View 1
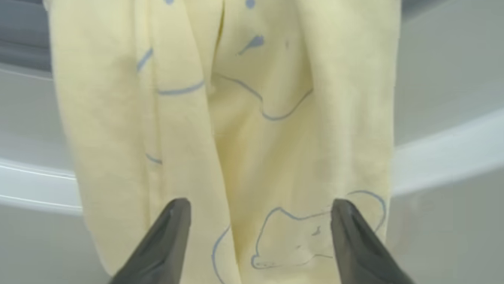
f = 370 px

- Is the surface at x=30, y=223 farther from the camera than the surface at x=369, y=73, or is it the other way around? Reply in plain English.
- The surface at x=30, y=223 sits farther back.
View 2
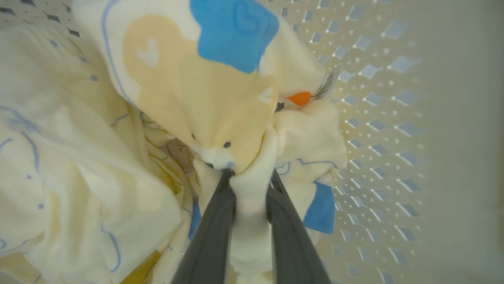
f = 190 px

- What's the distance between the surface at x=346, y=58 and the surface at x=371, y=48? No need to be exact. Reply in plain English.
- About 3 centimeters, straight-line.
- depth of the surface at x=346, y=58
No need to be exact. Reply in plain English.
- Around 19 centimeters.
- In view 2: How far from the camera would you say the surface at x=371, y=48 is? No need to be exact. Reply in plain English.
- It's about 20 centimeters away.
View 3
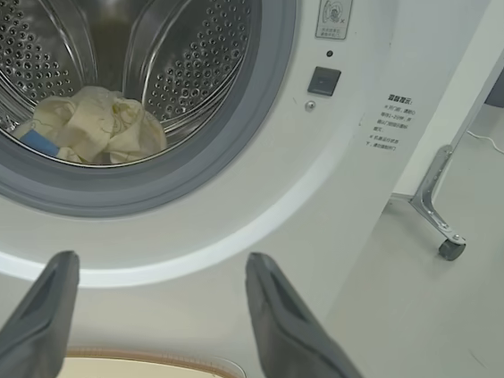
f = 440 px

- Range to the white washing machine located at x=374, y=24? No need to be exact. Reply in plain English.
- That's 37 centimeters.
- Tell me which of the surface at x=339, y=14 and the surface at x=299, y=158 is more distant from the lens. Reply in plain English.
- The surface at x=299, y=158, it's more distant.
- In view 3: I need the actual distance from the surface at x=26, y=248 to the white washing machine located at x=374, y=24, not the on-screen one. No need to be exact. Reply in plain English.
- Around 38 centimeters.
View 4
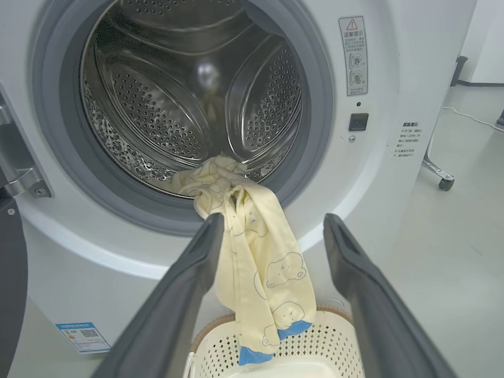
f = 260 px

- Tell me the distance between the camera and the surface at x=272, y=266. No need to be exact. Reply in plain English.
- Roughly 40 centimeters.
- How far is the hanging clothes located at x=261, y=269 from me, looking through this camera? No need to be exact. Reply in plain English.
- The hanging clothes located at x=261, y=269 sit about 41 centimeters away.
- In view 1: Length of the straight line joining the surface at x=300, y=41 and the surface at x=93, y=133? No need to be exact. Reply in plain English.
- Approximately 8 centimeters.
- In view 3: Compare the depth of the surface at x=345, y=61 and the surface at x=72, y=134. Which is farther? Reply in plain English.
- the surface at x=72, y=134
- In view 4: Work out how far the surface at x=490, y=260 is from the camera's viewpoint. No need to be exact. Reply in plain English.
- About 71 centimeters from the camera.
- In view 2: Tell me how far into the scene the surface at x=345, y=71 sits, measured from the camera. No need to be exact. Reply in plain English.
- 20 centimeters or so.
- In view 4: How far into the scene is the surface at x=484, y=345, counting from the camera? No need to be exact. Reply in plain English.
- 51 centimeters, roughly.
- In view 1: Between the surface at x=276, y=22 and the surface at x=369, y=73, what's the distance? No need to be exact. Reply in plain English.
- Around 3 centimeters.
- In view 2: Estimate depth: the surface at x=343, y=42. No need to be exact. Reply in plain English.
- It's 19 centimeters away.
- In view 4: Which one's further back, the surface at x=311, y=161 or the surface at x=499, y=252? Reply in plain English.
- It's the surface at x=499, y=252.
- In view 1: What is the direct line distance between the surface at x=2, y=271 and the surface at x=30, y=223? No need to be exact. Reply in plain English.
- 10 centimeters or so.
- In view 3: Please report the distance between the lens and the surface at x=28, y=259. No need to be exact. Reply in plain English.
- About 43 centimeters from the camera.
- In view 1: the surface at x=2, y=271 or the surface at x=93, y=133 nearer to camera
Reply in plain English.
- The surface at x=93, y=133.
